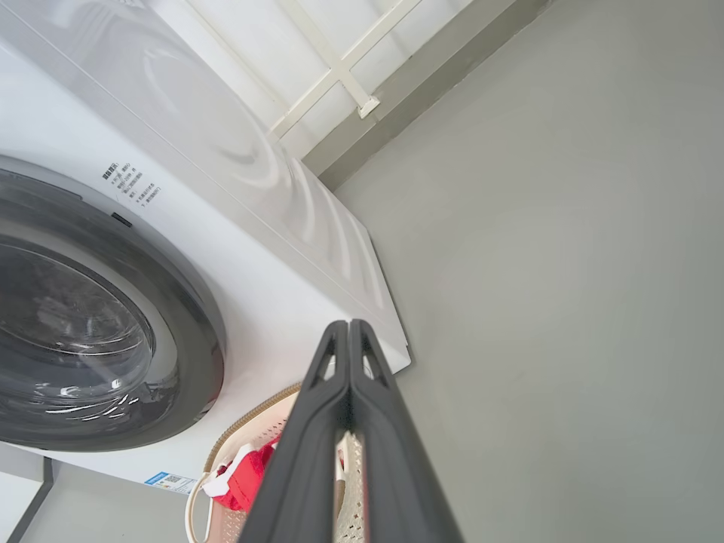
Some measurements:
(1) How far back from the lens is point column 24, row 218? (Unit: centimetres) Digits only.
Solution: 31.8
(2) how far away is point column 543, row 170 from the camera in this shot
(Unit: centimetres) Digits only.
Solution: 73.4
(3) Range to point column 119, row 174? (Unit: centimetres) Digits only.
Solution: 35.3
(4) What's the distance from my viewpoint to point column 629, row 493? (Unit: centimetres) Digits only.
Solution: 36.7
(5) need distance point column 119, row 174 to point column 87, row 90
(Unit: centimetres) Digits only.
Solution: 7.6
